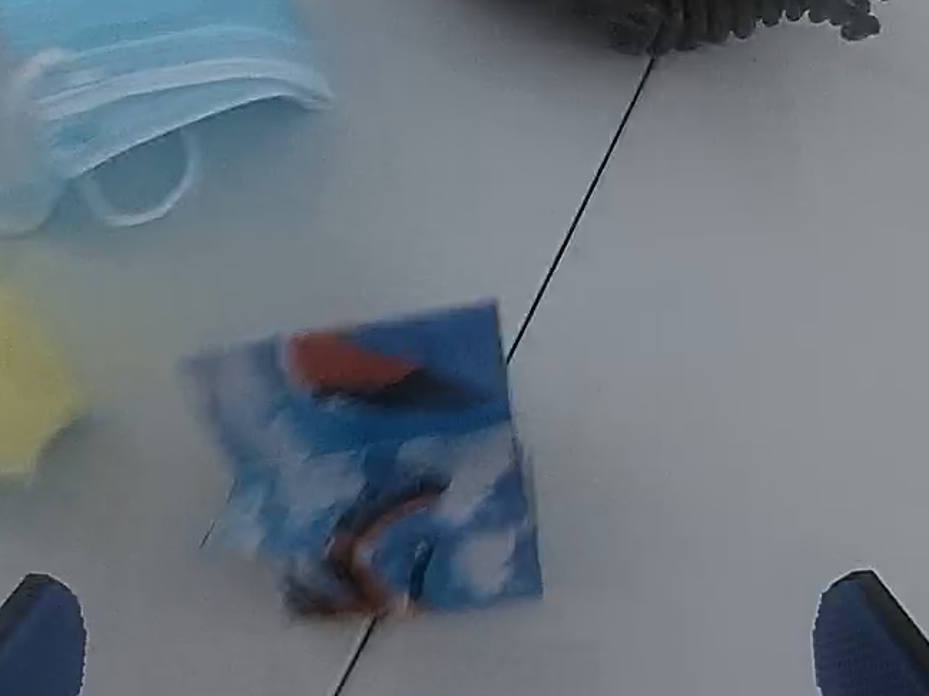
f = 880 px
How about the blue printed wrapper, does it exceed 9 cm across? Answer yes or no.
no
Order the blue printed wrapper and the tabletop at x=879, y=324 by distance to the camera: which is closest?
The blue printed wrapper is closest.
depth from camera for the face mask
I'd estimate 16.4 cm.
